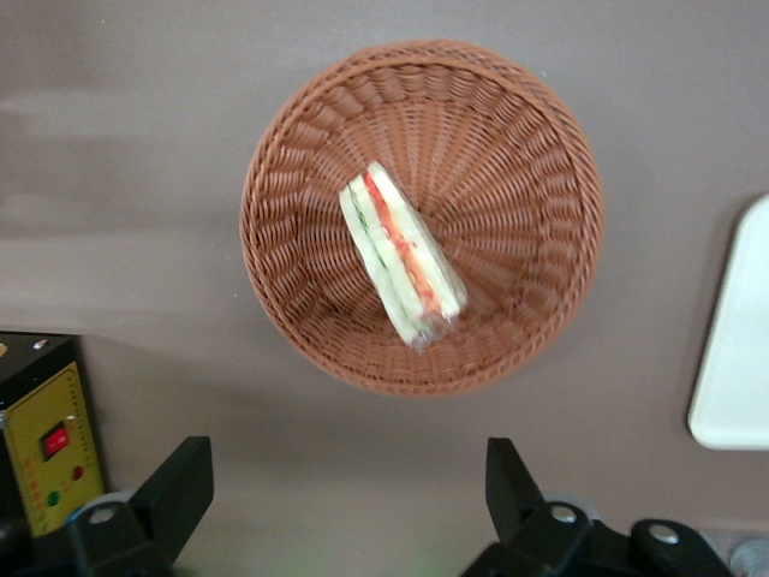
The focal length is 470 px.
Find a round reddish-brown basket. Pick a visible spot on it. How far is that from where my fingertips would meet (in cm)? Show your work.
Where the fingertips would meet: pixel (353, 444), depth ≈ 16.3 cm
Round reddish-brown basket: pixel (482, 147), depth ≈ 39.1 cm
Ahead = object depth - fingertip depth = 39.1 - 16.3 = 22.8 cm
Right of the fingertips ≈ 9.2 cm
Down from the fingertips ≈ -17.6 cm
Total distance = √(ahead² + right² + down²) = √(22.8² + 9.2² + (-17.6)²) = 30.2 cm
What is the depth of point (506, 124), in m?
0.38
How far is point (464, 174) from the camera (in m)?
0.40
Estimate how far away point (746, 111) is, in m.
0.39
